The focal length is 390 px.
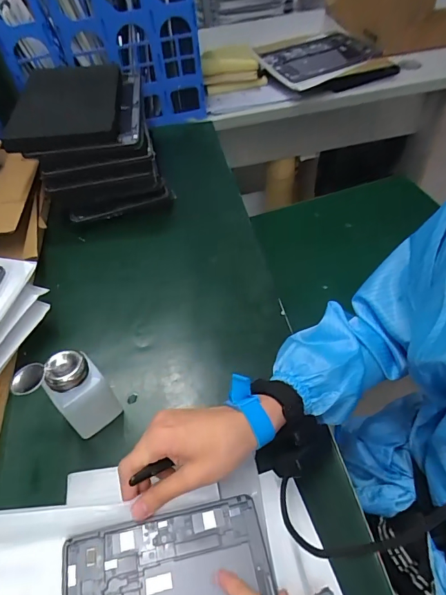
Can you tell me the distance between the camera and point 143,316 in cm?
54.4

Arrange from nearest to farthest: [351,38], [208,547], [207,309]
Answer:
1. [208,547]
2. [207,309]
3. [351,38]

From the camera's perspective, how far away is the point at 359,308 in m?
0.453

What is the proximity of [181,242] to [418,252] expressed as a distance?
350 millimetres

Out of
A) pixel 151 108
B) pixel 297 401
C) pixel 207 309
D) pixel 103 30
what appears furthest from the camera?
pixel 151 108

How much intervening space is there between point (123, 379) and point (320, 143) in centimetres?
88.4

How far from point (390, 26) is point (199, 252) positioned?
990 millimetres

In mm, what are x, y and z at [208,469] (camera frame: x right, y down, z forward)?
(-13, 147, 339)

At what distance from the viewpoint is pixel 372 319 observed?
0.450m

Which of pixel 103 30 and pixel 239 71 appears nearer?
pixel 103 30

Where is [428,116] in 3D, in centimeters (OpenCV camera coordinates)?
(56.6, -49.9, 108.7)

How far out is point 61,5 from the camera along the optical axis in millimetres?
696

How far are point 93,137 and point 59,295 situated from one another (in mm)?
232

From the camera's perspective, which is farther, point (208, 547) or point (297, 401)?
point (297, 401)

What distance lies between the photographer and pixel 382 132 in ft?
3.604

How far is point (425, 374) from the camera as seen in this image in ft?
1.097

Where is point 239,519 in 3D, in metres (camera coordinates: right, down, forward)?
(0.015, 0.200, 0.355)

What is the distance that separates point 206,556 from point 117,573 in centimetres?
7.5

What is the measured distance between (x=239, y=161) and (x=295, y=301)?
44.8cm

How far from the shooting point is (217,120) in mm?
856

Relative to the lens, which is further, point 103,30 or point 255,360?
point 103,30

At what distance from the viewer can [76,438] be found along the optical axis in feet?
1.421

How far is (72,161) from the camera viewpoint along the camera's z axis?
1.891ft
